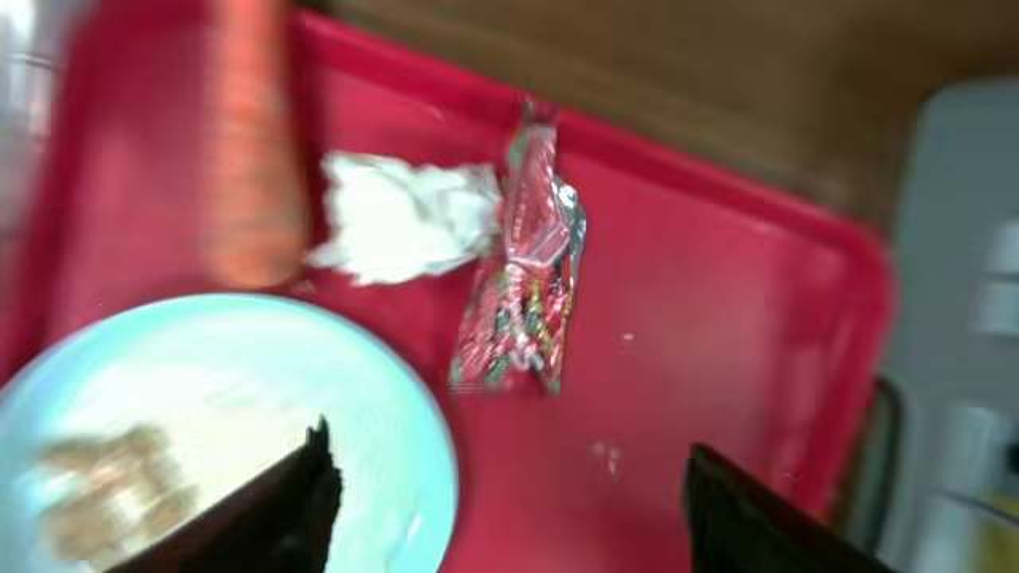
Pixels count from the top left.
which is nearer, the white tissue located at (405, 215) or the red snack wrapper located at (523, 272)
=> The white tissue
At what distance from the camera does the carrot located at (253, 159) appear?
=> About 0.19 meters
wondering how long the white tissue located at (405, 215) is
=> About 0.07 meters
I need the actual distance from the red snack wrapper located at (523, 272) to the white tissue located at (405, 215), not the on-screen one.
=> About 0.06 meters
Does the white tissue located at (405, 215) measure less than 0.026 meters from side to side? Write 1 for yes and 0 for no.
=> 0
